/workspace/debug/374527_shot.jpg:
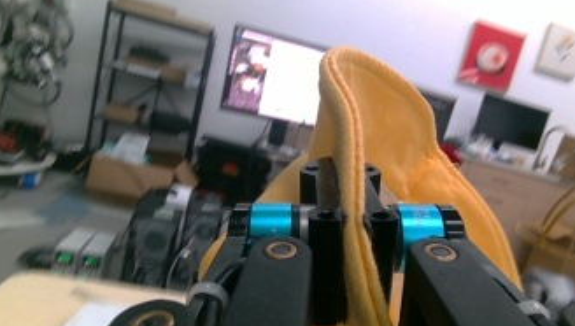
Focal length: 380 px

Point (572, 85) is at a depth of 3.39 meters.
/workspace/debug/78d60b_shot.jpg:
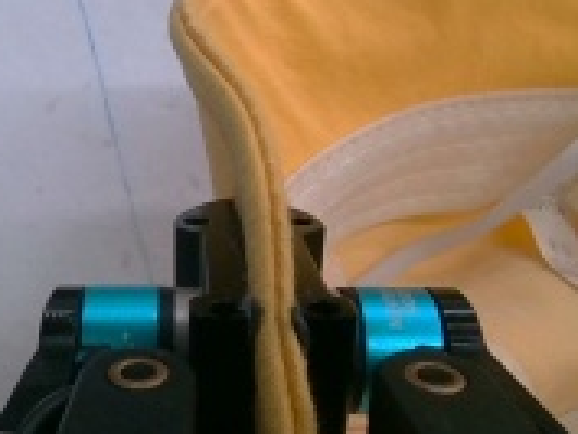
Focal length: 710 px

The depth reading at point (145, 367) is 0.07 meters.
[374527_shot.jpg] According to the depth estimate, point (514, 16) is 3.24 meters from the camera.
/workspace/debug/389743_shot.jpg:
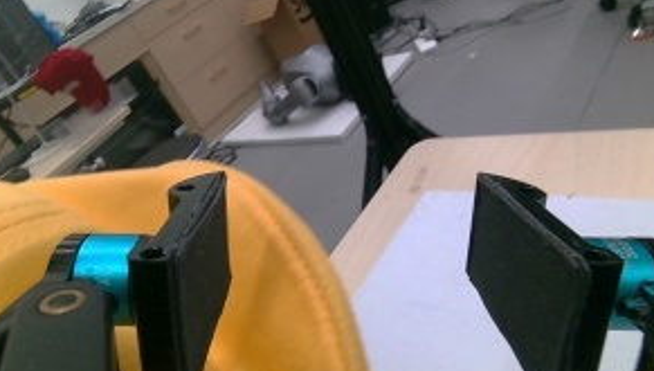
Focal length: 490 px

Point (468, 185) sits 0.47 meters from the camera.
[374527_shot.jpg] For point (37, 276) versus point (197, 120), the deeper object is point (197, 120).
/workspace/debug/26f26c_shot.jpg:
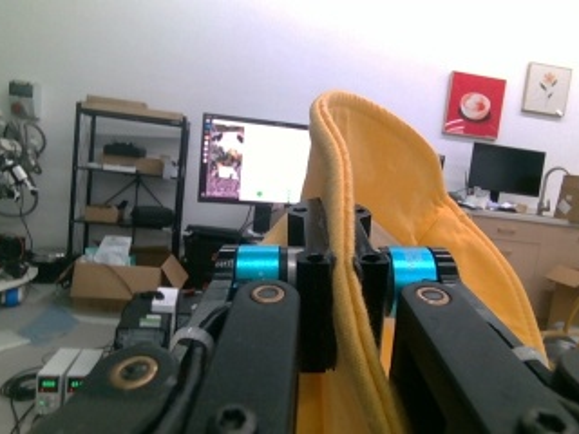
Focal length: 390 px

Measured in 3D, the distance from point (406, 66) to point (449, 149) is 0.78 meters.
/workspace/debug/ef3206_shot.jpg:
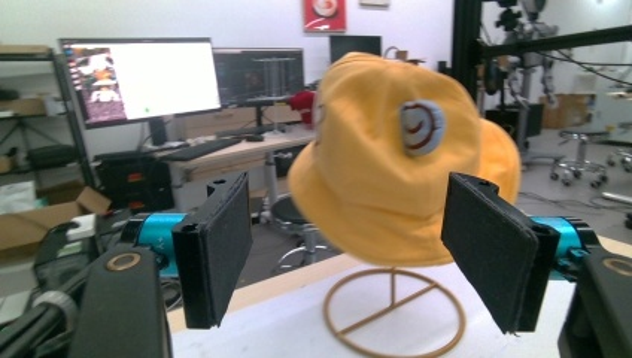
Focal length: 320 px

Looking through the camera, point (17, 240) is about 1.87 meters away.
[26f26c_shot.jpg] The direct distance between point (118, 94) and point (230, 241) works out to 1.37 meters.
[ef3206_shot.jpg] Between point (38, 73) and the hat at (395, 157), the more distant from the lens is point (38, 73).
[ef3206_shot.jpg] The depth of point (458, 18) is 1.28 meters.
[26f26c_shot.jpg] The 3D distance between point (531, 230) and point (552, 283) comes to 0.43 meters.
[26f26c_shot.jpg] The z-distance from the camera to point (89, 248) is 2.47 meters.
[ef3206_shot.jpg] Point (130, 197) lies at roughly 2.45 meters from the camera.
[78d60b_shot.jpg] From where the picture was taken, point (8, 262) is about 0.17 meters away.
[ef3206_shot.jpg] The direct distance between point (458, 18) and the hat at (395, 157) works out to 1.31 meters.
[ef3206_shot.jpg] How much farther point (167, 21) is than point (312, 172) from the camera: 2.36 meters.
